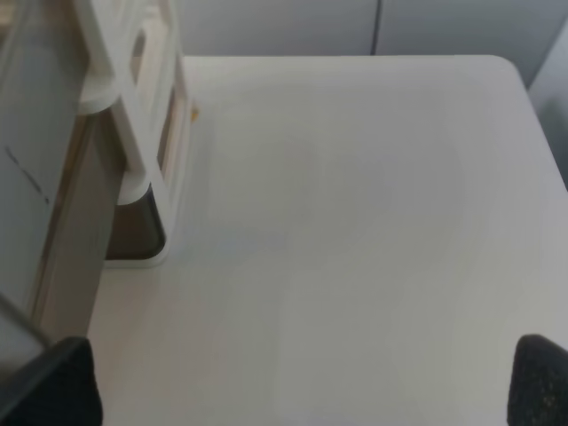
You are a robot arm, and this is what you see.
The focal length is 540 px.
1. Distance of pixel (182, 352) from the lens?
Looks like 44.5cm.
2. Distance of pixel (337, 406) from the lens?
Looks like 42.9cm.
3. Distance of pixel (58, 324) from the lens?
Looks like 31.3cm.
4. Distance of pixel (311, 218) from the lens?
Looks like 52.7cm.
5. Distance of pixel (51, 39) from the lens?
Looks like 29.6cm.
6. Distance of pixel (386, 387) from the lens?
Looks like 44.0cm.
